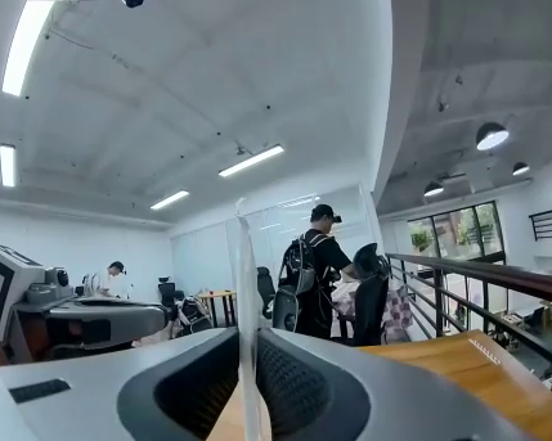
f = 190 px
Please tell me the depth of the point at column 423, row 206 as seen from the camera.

5.11 m

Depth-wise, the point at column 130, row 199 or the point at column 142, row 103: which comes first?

The point at column 142, row 103

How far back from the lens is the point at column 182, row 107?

2.70 m

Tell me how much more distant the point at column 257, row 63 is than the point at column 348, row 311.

0.69 m

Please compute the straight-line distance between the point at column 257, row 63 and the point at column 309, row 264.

2.62 m

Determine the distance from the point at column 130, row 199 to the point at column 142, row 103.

3.13 m

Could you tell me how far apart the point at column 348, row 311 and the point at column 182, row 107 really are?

3.54 m

